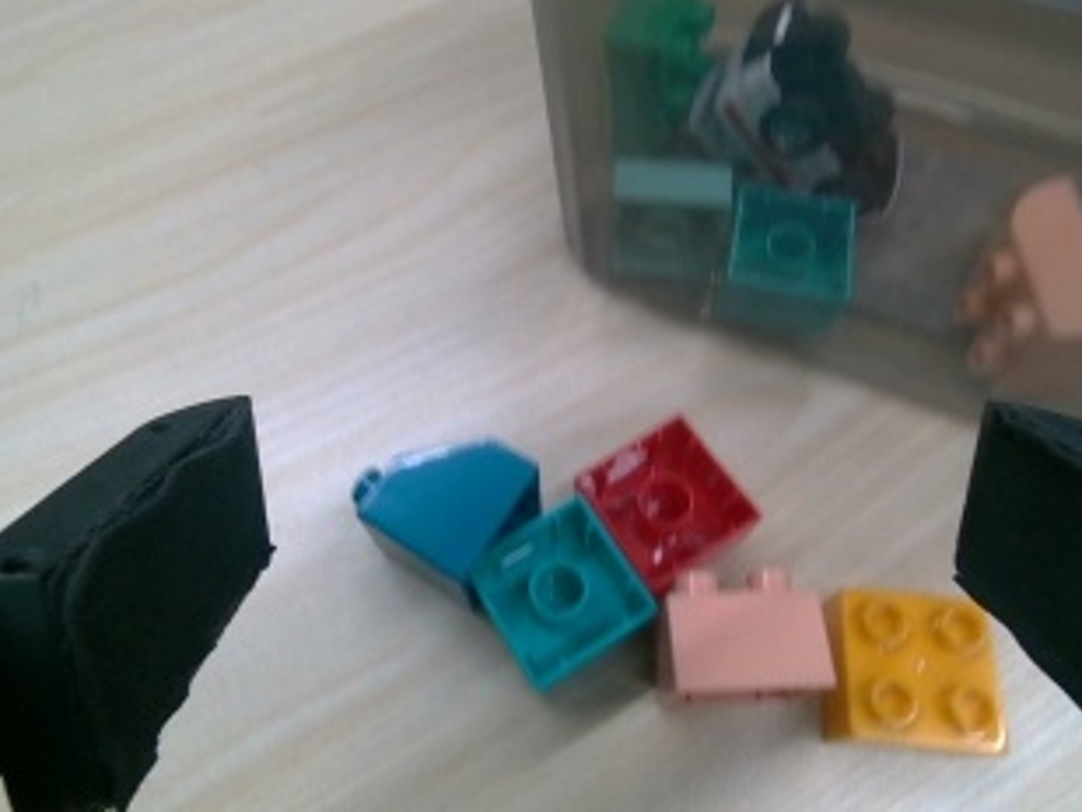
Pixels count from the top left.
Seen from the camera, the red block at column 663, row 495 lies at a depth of 18.2 centimetres.
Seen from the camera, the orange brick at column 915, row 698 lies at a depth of 15.6 centimetres.
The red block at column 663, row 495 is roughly 2.9 centimetres across.
